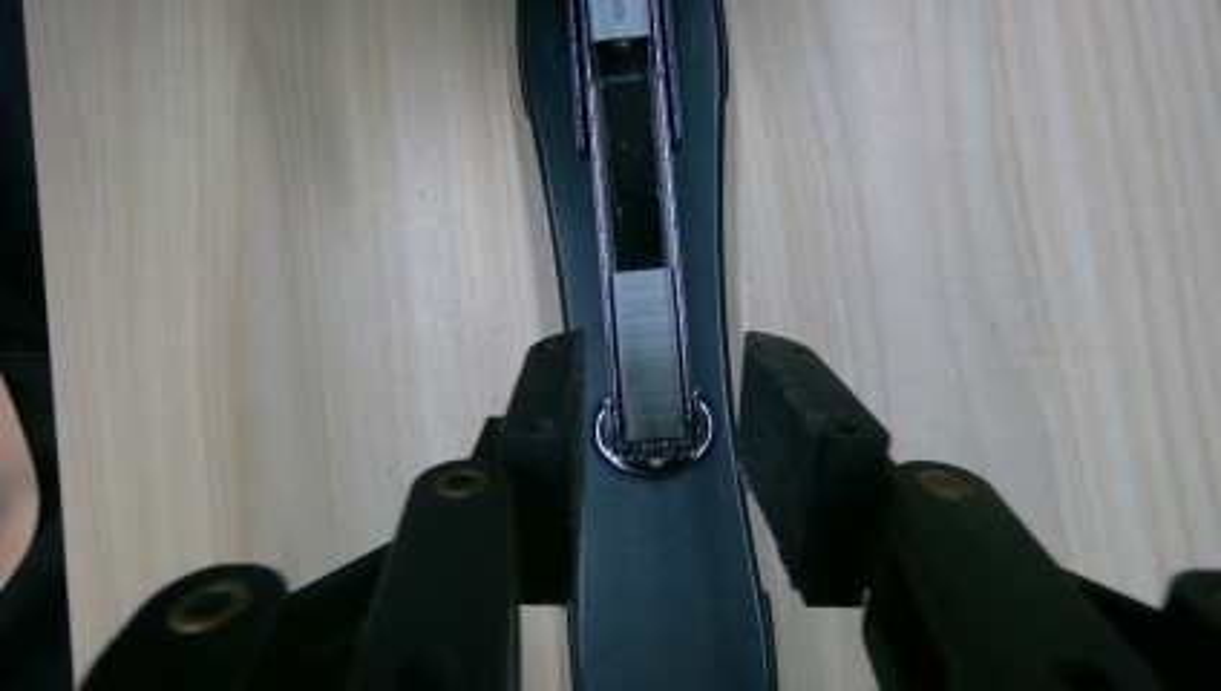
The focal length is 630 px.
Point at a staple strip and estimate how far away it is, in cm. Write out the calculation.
Location: (646, 352)
Endpoints: (642, 269), (654, 438)
Apparent span = √((654 - 642)² + (438 - 269)²) = 169 px
Physical span ≈ 3.4 cm
Depth = focal length · physical span / apparent span = 630 · 3.4 / 169 = 12.7 cm
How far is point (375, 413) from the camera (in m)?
0.170
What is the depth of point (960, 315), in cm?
16.1
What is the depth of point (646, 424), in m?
0.124
